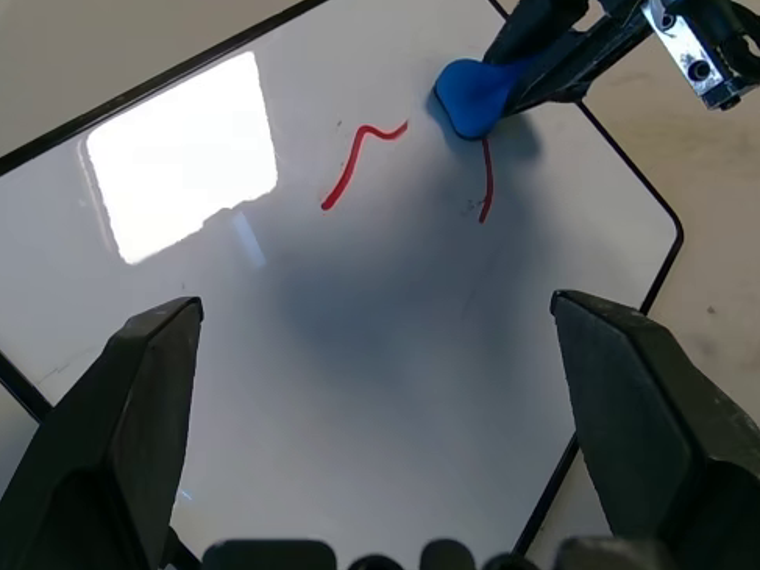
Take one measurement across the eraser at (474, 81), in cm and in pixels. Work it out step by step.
Actual size ~ 3.1 cm
Edge pixels: (448, 65), (506, 101)
Size in pixels = sqrt((506 - 448)**2 + (101 - 65)**2) = 68 px
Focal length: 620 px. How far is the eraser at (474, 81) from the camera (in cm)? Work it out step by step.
Depth = focal length * actual size / size in pixels = 620 * 3.1 / 68 = 28.3 cm
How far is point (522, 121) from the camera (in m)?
0.30
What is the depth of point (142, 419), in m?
0.09
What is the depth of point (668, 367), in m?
0.09
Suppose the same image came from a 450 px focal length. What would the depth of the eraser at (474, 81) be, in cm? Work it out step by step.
Depth = focal length * actual size / size in pixels = 450 * 3.1 / 68 = 20.5 cm
